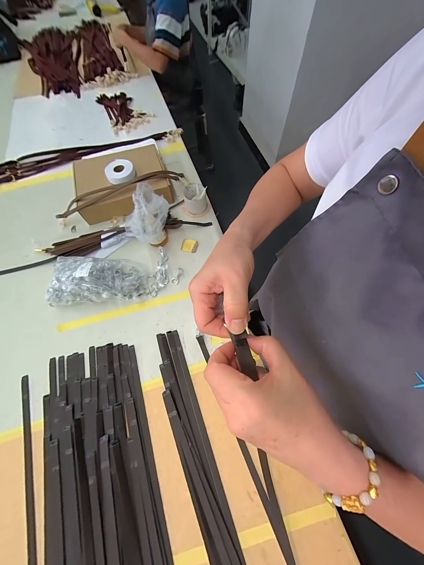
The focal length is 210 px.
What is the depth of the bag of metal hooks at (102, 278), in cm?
63.0
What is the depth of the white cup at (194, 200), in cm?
77.0
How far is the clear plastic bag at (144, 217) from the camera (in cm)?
65.7
